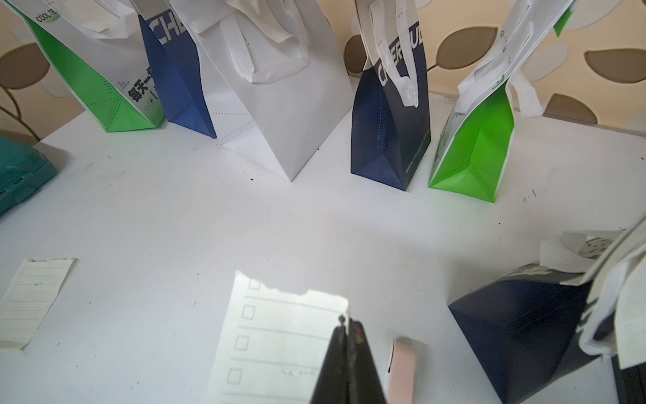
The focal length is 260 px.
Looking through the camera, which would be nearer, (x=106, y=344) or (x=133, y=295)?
(x=106, y=344)

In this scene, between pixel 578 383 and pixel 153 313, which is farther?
pixel 153 313

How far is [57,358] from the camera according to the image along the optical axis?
0.336 m

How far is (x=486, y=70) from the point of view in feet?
0.928

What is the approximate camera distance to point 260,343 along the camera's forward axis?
0.408 ft

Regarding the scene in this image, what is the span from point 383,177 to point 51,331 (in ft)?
1.526

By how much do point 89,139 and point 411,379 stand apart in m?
0.694

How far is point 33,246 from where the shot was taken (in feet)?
1.399

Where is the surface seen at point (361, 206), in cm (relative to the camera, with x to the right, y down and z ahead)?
(6.3, 0.5, 41.2)

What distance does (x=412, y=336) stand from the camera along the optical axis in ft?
0.999

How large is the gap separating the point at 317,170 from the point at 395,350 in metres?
0.280

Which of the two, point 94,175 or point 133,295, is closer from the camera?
point 133,295

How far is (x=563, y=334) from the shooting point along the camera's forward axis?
6.59 inches

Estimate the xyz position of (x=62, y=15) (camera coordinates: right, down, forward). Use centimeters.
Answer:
(-39.6, -26.6, 42.6)

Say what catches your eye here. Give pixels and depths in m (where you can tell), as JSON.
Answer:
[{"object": "spare slip", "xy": [25, 303]}, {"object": "white bag", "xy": [286, 94], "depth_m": 0.413}, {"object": "receipt", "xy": [278, 351], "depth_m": 0.122}]

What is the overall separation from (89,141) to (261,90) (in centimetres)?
41.6

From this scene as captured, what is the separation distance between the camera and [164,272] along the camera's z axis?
15.06 inches

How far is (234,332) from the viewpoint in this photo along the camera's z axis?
0.126m
